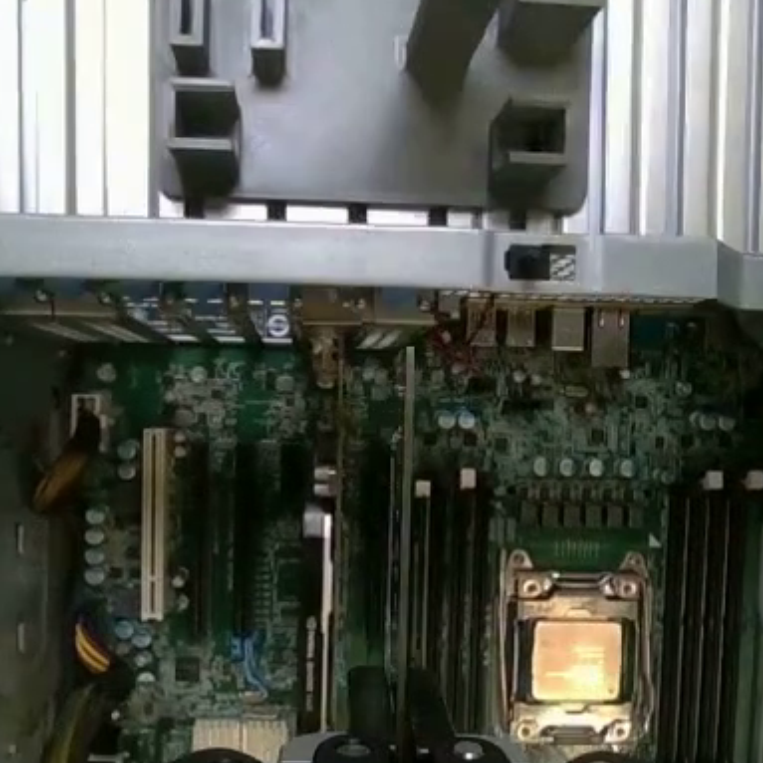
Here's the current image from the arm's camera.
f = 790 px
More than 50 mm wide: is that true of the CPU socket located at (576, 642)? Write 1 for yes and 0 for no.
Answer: 1
